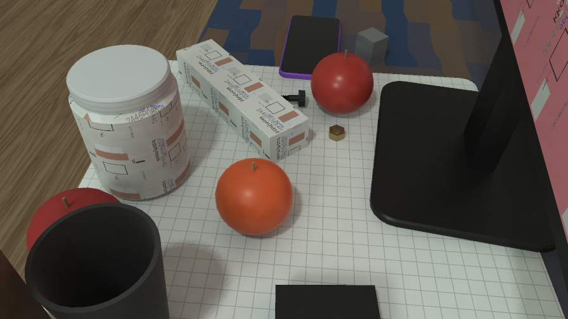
Given 32 cm, is the bolt at <297, 98> nearer the camera than that? (yes/no)
no
Which has the larger depth value, the nut at <338, 130> or the jar at <130, 119>?
the nut
I'd like to know which is nearer the camera: point <342, 129> or point <26, 39>.
point <342, 129>
